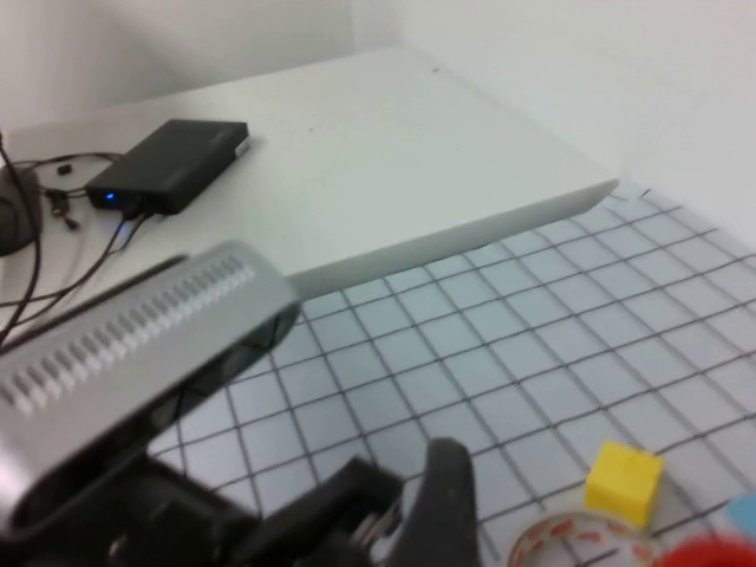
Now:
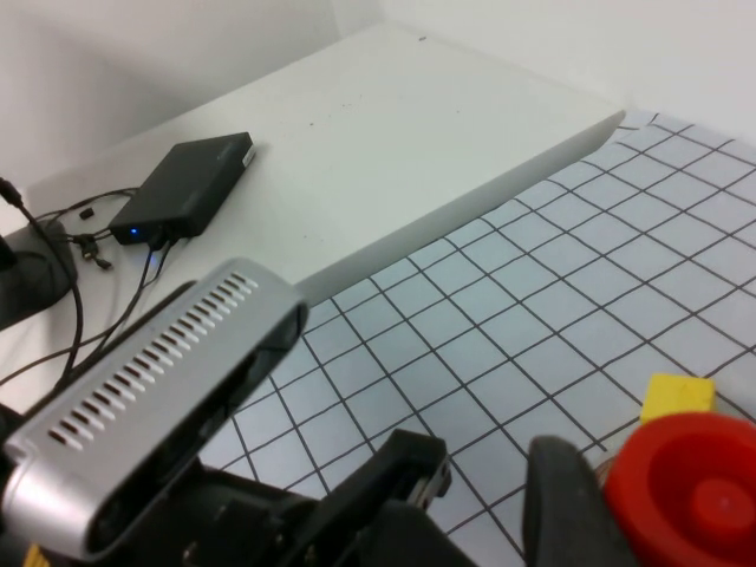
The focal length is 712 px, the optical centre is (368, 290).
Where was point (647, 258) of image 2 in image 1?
[617, 326]
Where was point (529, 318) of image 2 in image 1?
[492, 362]
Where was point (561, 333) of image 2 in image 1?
[521, 383]
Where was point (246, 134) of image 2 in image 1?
[244, 124]
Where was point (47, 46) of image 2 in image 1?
out of view
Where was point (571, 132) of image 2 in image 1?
[563, 190]
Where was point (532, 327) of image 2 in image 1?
[493, 372]
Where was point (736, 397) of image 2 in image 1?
[681, 480]
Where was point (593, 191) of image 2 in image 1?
[576, 251]
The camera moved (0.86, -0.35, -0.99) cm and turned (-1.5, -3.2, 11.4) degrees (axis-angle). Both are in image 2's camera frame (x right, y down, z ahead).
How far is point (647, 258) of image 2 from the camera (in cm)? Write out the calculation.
In image 1: (617, 326)
Lens distortion: small
With the camera's turn undone = (617, 326) rotated by (1.5, 3.2, -11.4) degrees = (663, 253)
Parallax in x = 663 − 647 = 16 px
Pixels from centre = 663 − 368 = 295 px
Depth = (focal length × move right − pixels from centre × move ahead) / parallax = (712 × 0.86 − 295 × (-0.99)) / 16 = (612.32 − (-292.05)) / 16 = 904.37 / 16 = 56.5 cm
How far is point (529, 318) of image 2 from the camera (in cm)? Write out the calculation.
In image 1: (492, 362)
Lens distortion: small
With the camera's turn undone = (492, 362) rotated by (1.5, 3.2, -11.4) degrees = (543, 314)
Parallax in x = 543 − 529 = 14 px
Pixels from centre = 543 − 368 = 175 px
Depth = (focal length × move right − pixels from centre × move ahead) / parallax = (712 × 0.86 − 175 × (-0.99)) / 14 = (612.32 − (-173.25)) / 14 = 785.57 / 14 = 56.1 cm
